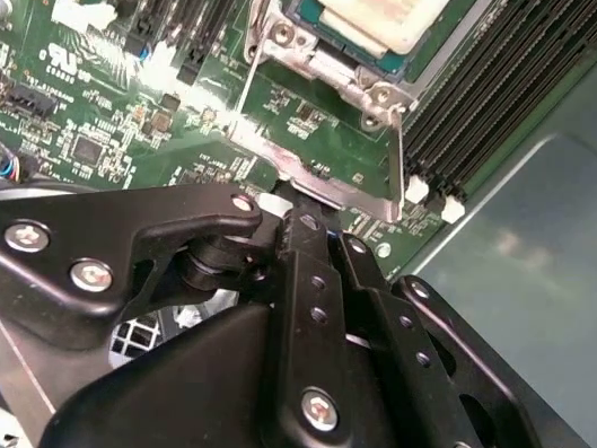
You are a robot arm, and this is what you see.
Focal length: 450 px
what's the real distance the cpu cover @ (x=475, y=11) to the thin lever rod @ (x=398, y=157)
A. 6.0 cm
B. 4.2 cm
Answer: A
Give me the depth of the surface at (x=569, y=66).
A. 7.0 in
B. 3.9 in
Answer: A
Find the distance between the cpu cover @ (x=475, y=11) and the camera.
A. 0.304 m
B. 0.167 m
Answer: B
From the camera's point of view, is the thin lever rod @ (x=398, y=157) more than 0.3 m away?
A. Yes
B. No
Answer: B
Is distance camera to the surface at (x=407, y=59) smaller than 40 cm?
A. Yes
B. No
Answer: A
